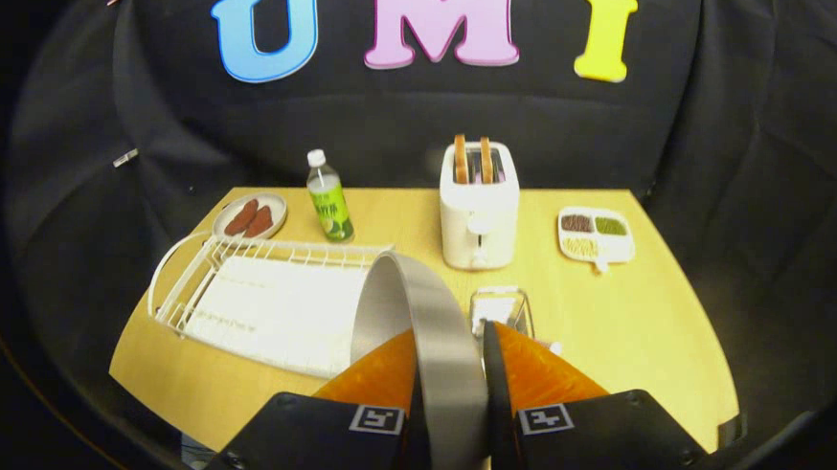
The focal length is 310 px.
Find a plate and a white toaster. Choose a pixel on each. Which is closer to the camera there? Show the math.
Plate: at (428, 341), depth ≈ 10.2 cm
White toaster: at (478, 212), depth ≈ 45.0 cm
Comparison: 10.2 < 45.0
Closer to the camera: plate
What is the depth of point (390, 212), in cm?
67.0
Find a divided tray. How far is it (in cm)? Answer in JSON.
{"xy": [597, 234], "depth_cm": 57.3}
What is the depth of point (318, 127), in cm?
70.9
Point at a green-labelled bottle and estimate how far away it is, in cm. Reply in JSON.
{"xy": [328, 198], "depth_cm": 51.1}
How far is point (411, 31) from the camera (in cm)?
59.0
